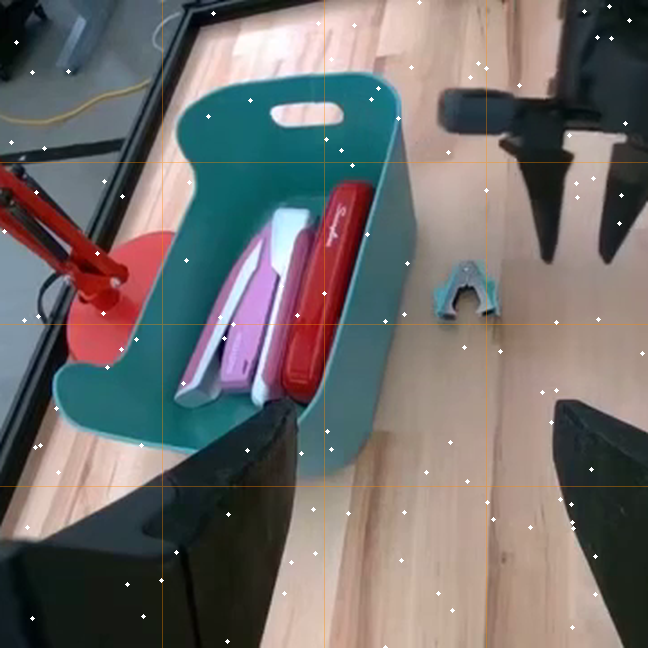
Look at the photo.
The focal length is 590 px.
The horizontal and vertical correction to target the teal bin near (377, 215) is 1.1 centimeters to the left and 0.1 centimeters up.
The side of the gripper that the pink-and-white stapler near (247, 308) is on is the left.
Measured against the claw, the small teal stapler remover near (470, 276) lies right.
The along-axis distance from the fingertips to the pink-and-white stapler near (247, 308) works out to 32.4 centimeters.
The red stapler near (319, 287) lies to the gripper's left.
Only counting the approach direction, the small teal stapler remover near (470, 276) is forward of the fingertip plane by 31.6 centimeters.
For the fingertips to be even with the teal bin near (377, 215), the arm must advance 24.9 centimeters.
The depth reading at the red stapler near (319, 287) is 40.8 centimeters.
